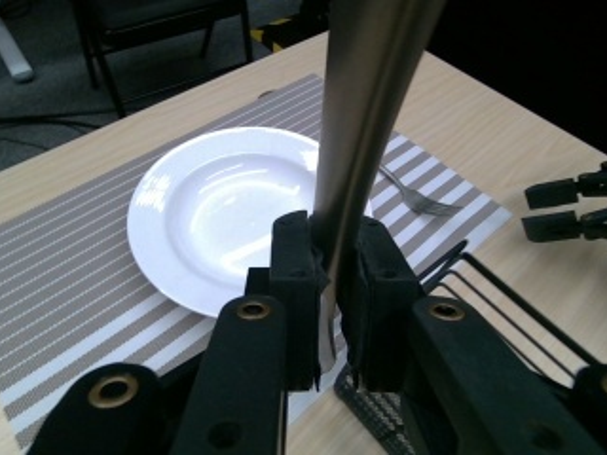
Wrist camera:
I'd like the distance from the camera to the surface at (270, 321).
About 6.9 cm
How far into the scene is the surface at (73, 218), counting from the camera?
About 37.9 cm
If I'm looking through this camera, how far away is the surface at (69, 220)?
About 37.7 cm
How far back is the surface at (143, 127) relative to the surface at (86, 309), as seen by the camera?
About 13.2 cm
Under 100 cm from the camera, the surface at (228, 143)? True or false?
True
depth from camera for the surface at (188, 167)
About 38.8 cm
